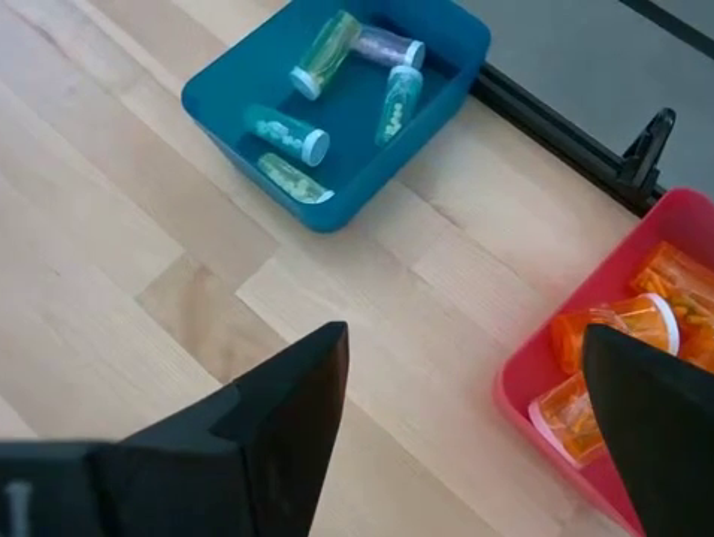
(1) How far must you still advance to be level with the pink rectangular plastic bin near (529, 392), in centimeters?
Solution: The forward distance from the fingertips along the approach axis to the pink rectangular plastic bin near (529, 392) is 17.2 centimeters.
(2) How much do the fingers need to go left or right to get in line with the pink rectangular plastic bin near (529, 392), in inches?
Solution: The sideways correction needed to align the end effector with the pink rectangular plastic bin near (529, 392) is 2.4 inches to the right.
